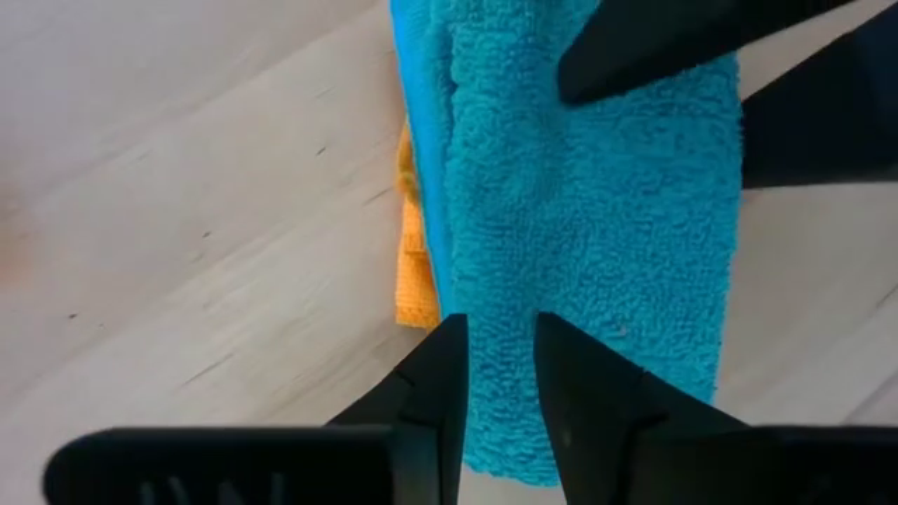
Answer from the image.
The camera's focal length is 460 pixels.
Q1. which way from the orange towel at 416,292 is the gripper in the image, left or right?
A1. Right.

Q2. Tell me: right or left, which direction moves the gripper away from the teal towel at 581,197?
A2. Left.

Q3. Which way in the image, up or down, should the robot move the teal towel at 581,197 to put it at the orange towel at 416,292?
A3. Down.

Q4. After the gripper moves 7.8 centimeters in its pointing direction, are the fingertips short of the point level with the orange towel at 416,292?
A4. No.

